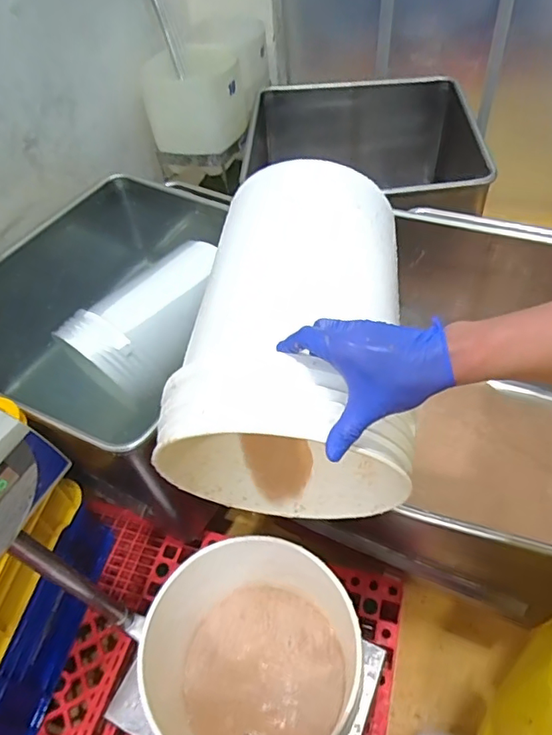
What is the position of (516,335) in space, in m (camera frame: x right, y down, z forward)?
(0.185, -0.025, 0.398)

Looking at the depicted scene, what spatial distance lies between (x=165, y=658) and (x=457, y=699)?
0.706 meters

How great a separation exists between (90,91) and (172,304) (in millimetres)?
732

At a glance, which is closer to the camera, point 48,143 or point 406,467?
point 406,467

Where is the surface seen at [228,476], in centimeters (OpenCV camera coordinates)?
(-6.5, 15.0, 71.1)

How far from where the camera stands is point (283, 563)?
0.795 m

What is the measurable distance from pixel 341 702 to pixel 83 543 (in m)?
0.637

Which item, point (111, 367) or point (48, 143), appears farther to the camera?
point (48, 143)

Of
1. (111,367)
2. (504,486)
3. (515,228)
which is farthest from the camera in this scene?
(504,486)

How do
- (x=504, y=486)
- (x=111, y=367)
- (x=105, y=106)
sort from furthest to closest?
(x=105, y=106) → (x=504, y=486) → (x=111, y=367)

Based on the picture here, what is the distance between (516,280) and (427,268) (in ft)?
0.656

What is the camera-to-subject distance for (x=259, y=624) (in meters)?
0.869

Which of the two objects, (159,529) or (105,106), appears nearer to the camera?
(159,529)

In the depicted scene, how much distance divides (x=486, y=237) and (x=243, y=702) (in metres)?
1.009

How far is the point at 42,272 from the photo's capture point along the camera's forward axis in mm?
1242

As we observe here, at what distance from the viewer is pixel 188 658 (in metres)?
0.859

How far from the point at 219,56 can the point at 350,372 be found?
1.451 metres

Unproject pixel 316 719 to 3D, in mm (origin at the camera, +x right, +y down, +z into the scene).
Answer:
(61, 526, 773)

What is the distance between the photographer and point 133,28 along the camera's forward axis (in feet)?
4.651

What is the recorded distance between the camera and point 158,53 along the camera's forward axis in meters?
1.480

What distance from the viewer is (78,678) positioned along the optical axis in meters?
1.122

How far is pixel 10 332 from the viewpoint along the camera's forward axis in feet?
3.731

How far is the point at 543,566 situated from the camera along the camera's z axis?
0.755m
